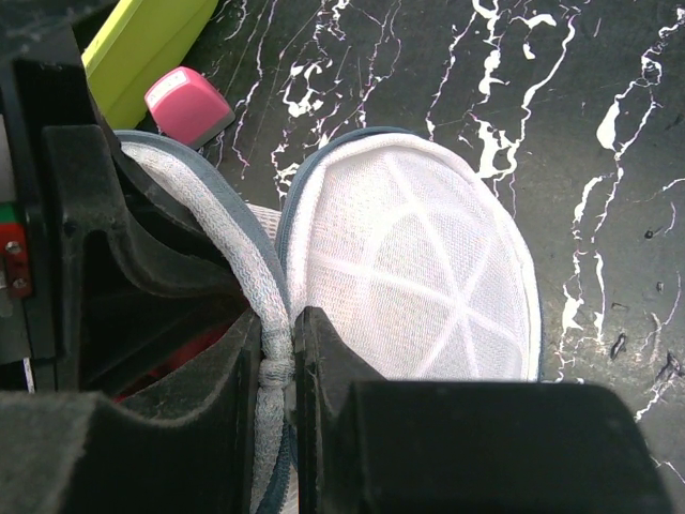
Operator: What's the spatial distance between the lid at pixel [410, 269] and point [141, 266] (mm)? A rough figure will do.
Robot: roughly 104 millimetres
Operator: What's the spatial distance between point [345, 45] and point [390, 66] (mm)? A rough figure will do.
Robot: roughly 38 millimetres
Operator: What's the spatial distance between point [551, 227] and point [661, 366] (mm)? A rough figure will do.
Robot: roughly 81 millimetres
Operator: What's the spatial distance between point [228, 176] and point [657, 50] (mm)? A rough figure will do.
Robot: roughly 257 millimetres
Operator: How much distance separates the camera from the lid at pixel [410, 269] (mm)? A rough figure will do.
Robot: About 175 millimetres.
